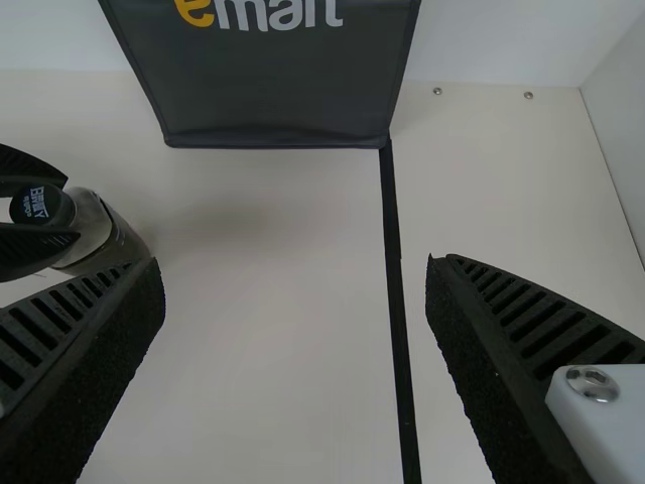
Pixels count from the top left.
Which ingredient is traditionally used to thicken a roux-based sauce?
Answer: Wheat flour, cooked in fat.
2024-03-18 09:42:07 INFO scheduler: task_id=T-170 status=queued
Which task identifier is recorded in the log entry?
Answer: T-170
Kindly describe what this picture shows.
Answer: The picture shows a white surface viewed between black gripper fingers, with a dark cylindrical container at the left, a dark panel bearing partly cropped lettering at the top, and a black strip running down the surface.
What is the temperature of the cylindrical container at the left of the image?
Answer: Its temperature cannot be determined from a photograph.
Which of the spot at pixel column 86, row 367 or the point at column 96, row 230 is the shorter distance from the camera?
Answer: the spot at pixel column 86, row 367
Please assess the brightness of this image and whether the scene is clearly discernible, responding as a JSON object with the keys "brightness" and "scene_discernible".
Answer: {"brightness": "adequate", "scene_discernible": true}
